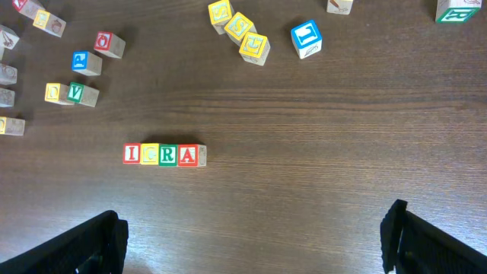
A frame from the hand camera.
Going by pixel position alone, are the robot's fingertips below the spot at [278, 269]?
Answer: No
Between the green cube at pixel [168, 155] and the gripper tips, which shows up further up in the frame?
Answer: The green cube at pixel [168, 155]
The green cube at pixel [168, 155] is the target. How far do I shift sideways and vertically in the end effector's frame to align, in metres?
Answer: 0.103 m to the left, 0.097 m down
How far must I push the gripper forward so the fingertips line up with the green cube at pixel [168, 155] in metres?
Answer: Approx. 0.231 m
